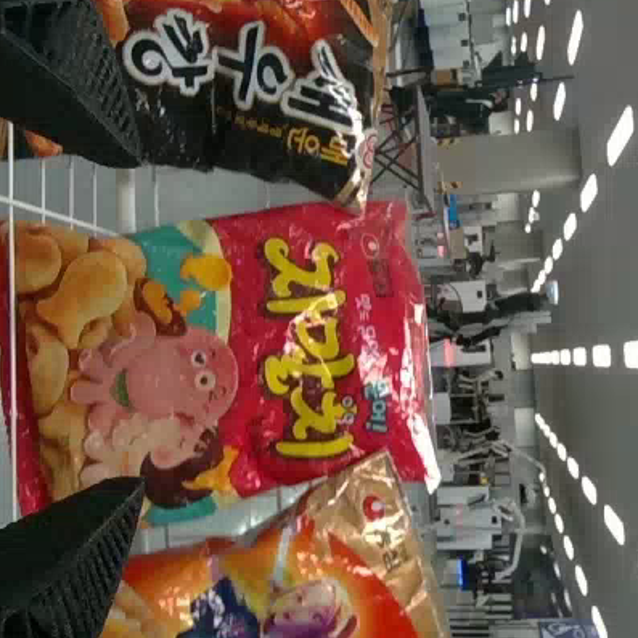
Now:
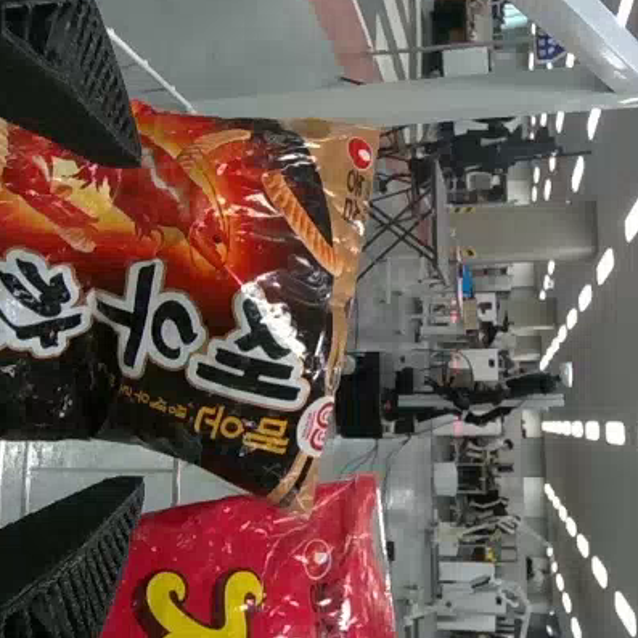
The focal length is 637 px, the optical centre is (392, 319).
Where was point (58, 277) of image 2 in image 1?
[197, 32]
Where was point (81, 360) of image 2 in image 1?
[207, 102]
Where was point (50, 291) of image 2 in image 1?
[192, 43]
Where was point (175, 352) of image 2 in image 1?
[273, 90]
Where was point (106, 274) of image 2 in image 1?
[226, 33]
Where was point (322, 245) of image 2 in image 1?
[364, 22]
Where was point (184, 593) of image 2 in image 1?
[288, 250]
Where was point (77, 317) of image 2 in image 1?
[205, 67]
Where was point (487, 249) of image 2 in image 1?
[472, 181]
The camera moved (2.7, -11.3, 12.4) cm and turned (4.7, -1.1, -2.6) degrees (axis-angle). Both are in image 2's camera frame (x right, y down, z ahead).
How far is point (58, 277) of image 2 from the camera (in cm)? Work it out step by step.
Same point in image 1: (197, 32)
Lens distortion: small
Without the rotation = (197, 32) rotated by (-4.7, 1.1, 2.6) degrees = (228, 86)
Parallax in y = 86 - 277 = -191 px
Pixels from centre = 86 - 319 = -233 px
Depth = (focal length * move down - pixels from centre * move ahead) / parallax = (637 * (-11.3) - (-233) * 12.4) / (-191) = (-7198.1 - (-2889.2)) / (-191) = -4308.9 / (-191) = 22.6 cm
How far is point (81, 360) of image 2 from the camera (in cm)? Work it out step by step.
Same point in image 1: (207, 102)
Lens distortion: small
Without the rotation = (207, 102) rotated by (-4.7, 1.1, 2.6) degrees = (233, 152)
Parallax in y = 152 - 360 = -208 px
Pixels from centre = 152 - 319 = -167 px
Depth = (focal length * move down - pixels from centre * move ahead) / parallax = (637 * (-11.3) - (-167) * 12.4) / (-208) = (-7198.1 - (-2070.8)) / (-208) = -5127.3 / (-208) = 24.7 cm
